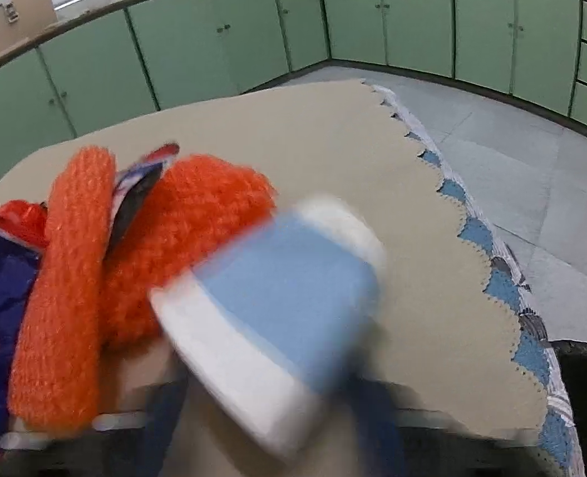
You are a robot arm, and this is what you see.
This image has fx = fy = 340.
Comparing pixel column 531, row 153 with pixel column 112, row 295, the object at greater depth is pixel column 531, row 153.
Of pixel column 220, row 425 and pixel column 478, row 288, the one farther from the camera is pixel column 478, row 288.
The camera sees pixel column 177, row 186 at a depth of 166 mm.
